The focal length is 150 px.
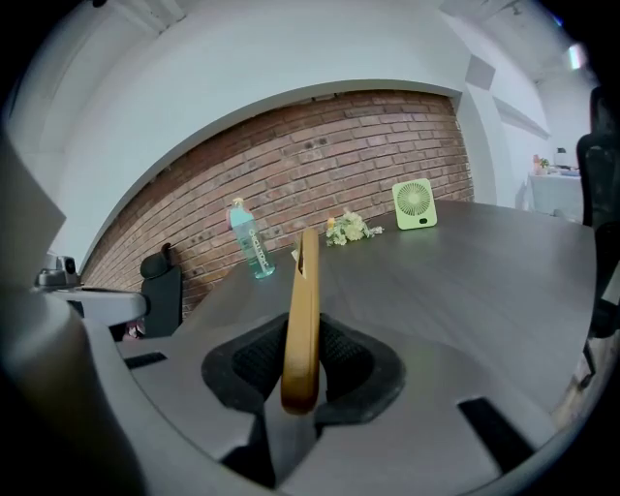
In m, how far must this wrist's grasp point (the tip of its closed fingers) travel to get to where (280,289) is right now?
0.285

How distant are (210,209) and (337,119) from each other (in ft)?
2.655

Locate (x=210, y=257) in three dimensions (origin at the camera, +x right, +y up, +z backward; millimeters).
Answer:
(-569, -78, -763)

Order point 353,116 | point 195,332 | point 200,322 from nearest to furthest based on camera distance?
point 195,332 → point 200,322 → point 353,116

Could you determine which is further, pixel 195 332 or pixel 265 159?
pixel 265 159

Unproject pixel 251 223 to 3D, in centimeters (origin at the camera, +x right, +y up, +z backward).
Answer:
(-17.9, 6.5, -44.3)

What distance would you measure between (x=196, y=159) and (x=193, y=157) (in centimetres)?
2.6

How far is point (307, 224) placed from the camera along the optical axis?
73.4 centimetres

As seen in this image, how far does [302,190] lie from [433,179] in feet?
2.620

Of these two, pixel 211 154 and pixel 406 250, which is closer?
pixel 406 250

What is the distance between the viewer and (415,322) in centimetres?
16.1

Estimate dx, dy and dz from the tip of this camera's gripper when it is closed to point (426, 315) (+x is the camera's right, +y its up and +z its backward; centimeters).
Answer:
(17.4, -4.8, -5.4)

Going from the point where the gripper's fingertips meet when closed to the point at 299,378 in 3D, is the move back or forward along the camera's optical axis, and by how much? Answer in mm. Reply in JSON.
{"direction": "back", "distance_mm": 39}

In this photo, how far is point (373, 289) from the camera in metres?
0.259

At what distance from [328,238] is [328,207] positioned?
23.0 cm

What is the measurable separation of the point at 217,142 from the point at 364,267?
2.893ft

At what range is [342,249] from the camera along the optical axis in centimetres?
48.6

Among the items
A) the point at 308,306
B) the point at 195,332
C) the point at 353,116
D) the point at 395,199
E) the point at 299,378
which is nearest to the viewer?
the point at 299,378

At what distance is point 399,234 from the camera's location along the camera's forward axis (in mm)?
434

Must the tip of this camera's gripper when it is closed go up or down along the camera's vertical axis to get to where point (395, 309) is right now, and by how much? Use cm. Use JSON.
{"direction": "down", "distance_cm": 4.9}

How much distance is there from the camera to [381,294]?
0.785 ft

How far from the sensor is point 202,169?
63.2 cm

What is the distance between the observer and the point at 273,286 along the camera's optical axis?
404 mm

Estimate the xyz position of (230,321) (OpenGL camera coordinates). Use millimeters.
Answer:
(-185, -183, -299)

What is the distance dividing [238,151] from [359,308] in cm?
82.0

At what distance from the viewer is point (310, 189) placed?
0.689 m

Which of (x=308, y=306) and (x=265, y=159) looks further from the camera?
(x=265, y=159)
